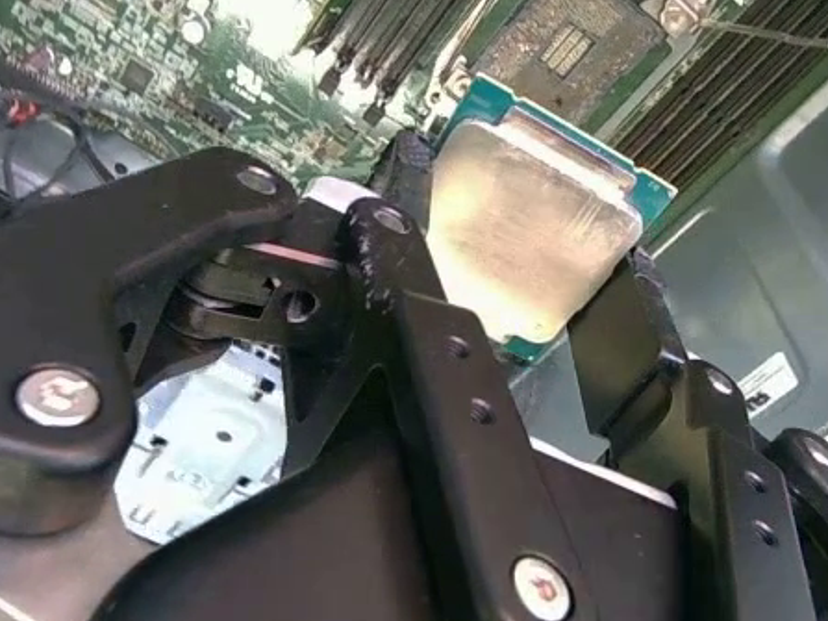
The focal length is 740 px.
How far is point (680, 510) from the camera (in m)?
0.093
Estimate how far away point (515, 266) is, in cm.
14.7
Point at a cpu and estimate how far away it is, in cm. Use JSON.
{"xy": [526, 230], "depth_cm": 14.2}
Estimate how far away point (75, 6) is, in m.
0.280
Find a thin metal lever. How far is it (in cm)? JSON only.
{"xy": [784, 36], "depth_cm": 28.1}
